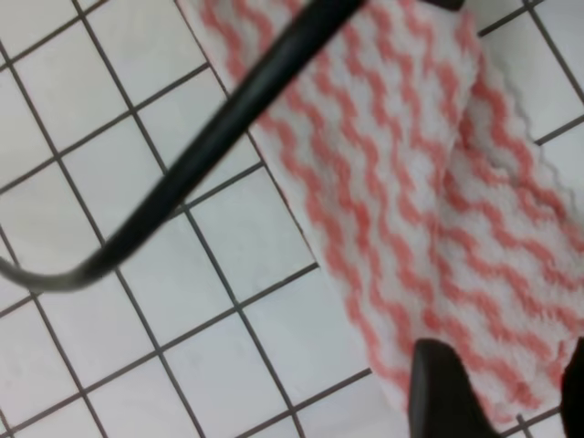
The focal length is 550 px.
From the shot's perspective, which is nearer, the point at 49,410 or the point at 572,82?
the point at 572,82

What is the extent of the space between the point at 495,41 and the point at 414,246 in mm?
86

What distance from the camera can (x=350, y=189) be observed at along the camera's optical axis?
0.740 ft

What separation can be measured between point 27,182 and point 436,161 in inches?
7.02

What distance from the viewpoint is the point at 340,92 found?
22.5cm

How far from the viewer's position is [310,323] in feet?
0.770

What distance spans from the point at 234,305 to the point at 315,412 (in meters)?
0.057

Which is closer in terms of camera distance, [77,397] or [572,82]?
[572,82]

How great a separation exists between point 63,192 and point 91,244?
0.087ft

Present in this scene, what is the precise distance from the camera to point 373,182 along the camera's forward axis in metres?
0.224

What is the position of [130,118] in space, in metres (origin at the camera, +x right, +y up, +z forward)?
(-0.066, 0.051, 0.243)

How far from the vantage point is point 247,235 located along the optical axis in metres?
0.237

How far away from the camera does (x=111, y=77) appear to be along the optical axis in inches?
9.58

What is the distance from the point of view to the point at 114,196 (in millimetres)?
246

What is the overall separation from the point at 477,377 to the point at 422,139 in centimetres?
9.7

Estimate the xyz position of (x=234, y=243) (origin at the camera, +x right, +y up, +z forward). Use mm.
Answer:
(-20, -3, 238)

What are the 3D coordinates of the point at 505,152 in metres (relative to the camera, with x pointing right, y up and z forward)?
(0.088, 0.032, 0.220)

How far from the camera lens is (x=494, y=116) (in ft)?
0.720

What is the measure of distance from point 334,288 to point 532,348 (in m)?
0.080

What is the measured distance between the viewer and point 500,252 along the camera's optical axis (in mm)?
220
